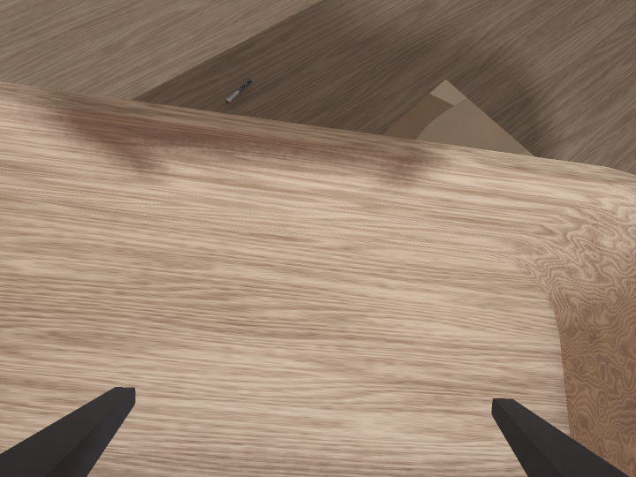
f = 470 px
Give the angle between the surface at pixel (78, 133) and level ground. 90 degrees
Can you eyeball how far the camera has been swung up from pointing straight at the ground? 21 degrees
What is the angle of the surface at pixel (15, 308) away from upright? 90 degrees
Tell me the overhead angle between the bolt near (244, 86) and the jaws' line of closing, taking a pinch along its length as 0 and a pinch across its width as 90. 54 degrees
